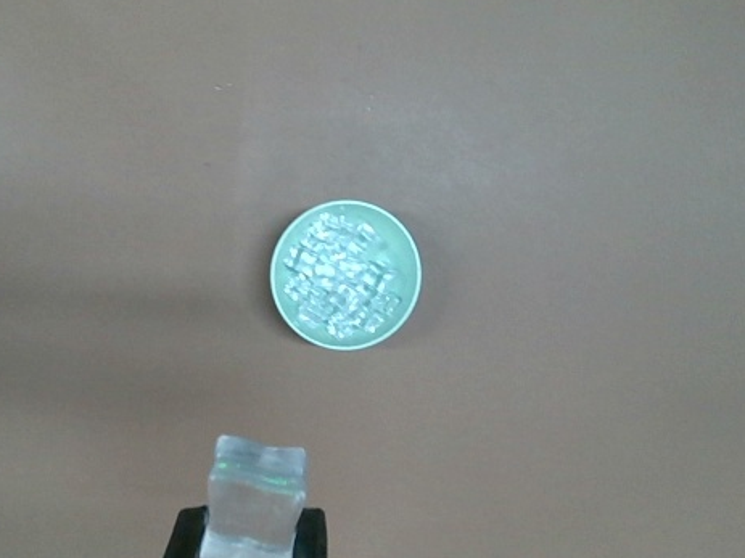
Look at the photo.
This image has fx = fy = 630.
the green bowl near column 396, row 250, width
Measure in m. 0.136 m
